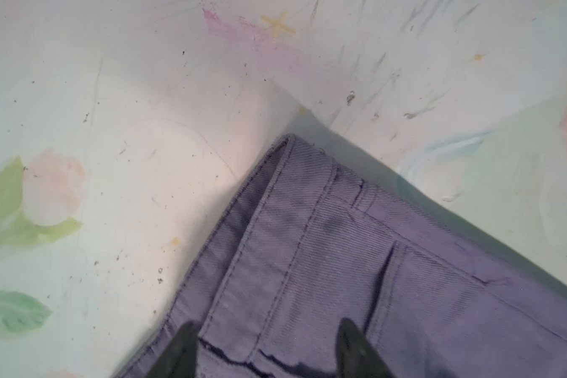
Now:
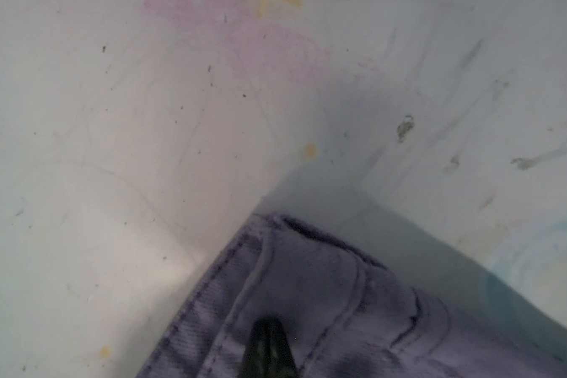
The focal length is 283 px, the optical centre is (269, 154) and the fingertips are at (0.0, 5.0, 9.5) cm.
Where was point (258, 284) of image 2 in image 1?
[282, 172]
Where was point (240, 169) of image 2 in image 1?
[262, 121]
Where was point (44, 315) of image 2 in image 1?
[135, 219]
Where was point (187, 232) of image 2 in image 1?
[231, 159]
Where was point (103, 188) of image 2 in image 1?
[179, 134]
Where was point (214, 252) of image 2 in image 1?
[248, 171]
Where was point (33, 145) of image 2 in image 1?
[135, 108]
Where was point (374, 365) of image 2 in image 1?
[343, 220]
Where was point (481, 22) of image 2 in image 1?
[384, 44]
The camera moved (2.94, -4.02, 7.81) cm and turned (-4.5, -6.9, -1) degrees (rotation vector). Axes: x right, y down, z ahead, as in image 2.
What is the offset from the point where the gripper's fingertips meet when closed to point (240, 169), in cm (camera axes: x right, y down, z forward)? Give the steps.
Same point in image 1: (262, 121)
Lens distortion: small
Corrected for the turn = (262, 121) rotated by (4.5, 6.9, 1) degrees = (297, 98)
Shift in y = 98 - 169 = -71 px
Pixels from centre = 98 - 154 = -56 px
Depth = (focal length × move down - pixels from centre × move ahead) / shift = (283 × (-4.02) - (-56) × 7.81) / (-71) = (-1137.66 - (-437.36)) / (-71) = -700.3 / (-71) = 9.9 cm
Right of the camera = (x - centre x) × depth / focal length = (240 - 269) × 9.9 / 283 = -1.0 cm
Down from the camera = (y - centre y) × depth / focal length = (169 - 154) × 9.9 / 283 = 0.5 cm
From the fingertips = (right, down, depth) - fingertips = (-1.0, 0.5, 9.9) - (0.0, 5.0, 9.5) = (-1.0, -4.5, 0.4) cm
If I closed now, would that point be between the fingertips? no
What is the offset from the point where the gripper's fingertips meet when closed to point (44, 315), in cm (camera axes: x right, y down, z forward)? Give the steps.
Same point in image 1: (135, 219)
Lens distortion: small
Corrected for the turn = (135, 219) rotated by (4.5, 6.9, 1) degrees = (175, 192)
Shift in x = 175 - 44 = 131 px
Pixels from centre = 175 - 269 = -94 px
Depth = (focal length × move right - pixels from centre × move ahead) / shift = (283 × 2.94 - (-94) × 7.81) / 131 = (832.02 - (-734.14)) / 131 = 1566.16 / 131 = 12.0 cm
Right of the camera ≈ -9.5 cm
Down from the camera ≈ 6.4 cm
From the fingertips = (right, down, depth) - fingertips = (-9.5, 6.4, 12.0) - (0.0, 5.0, 9.5) = (-9.5, 1.4, 2.5) cm
If I closed now, would that point be between the fingertips? no
